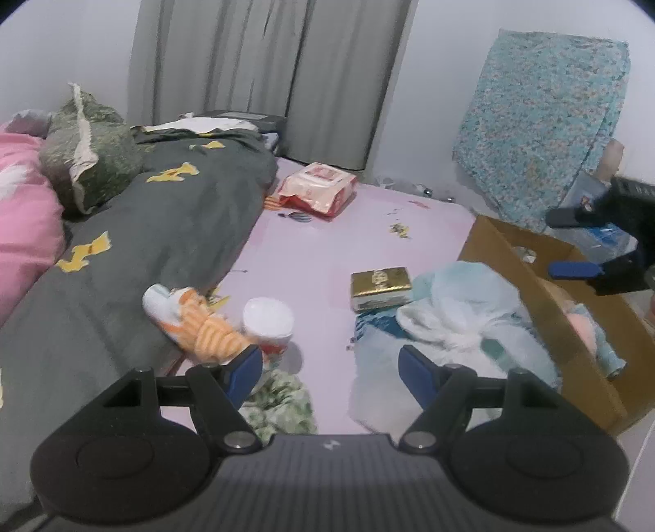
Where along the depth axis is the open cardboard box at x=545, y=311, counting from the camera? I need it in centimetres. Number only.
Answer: 29.4
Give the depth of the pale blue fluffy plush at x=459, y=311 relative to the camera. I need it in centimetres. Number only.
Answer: 27.2
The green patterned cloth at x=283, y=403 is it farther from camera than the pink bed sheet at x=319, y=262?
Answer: No
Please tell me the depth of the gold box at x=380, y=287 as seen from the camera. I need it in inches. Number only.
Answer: 14.7
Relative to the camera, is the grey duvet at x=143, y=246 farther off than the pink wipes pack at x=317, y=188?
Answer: No
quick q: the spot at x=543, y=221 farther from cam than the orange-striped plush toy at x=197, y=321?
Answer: Yes
